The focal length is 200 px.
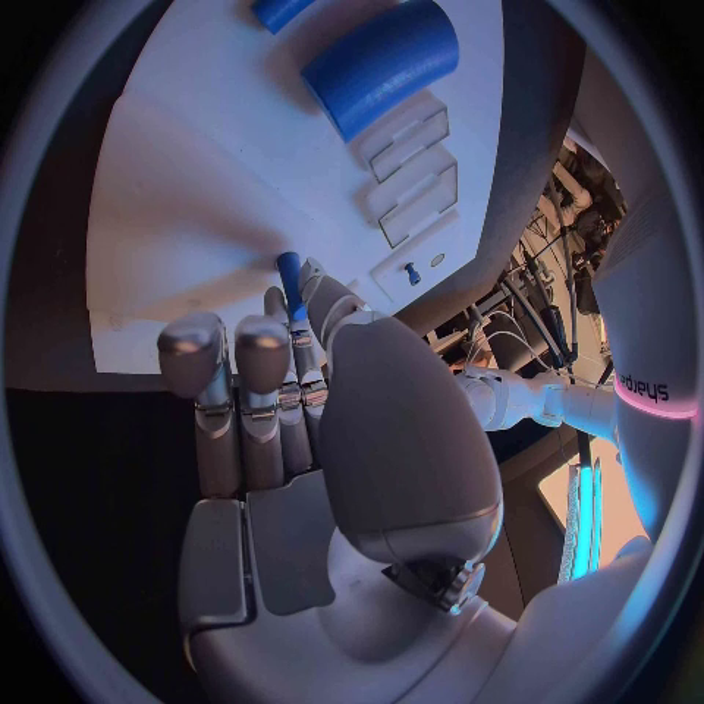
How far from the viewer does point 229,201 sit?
0.087 m

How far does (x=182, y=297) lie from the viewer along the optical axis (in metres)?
0.116

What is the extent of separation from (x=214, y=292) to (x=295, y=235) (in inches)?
2.88

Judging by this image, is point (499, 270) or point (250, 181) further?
point (499, 270)

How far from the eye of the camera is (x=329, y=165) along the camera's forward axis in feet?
0.315

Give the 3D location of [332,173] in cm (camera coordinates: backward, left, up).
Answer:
(-10.1, 0.9, 8.6)

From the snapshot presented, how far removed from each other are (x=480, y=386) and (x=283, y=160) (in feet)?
1.335

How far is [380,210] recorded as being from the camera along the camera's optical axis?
12.0 centimetres

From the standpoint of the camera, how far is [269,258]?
135mm

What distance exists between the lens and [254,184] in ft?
0.284

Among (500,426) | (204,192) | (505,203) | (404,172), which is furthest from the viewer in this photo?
(500,426)

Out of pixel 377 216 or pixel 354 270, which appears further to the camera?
pixel 354 270

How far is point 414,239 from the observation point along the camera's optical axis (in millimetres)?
186

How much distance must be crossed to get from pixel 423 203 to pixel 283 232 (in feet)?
0.342

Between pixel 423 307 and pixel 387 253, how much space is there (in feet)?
0.834

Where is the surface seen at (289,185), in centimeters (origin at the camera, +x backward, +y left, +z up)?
(-9.7, 3.3, 7.8)

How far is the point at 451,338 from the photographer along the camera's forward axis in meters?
1.578
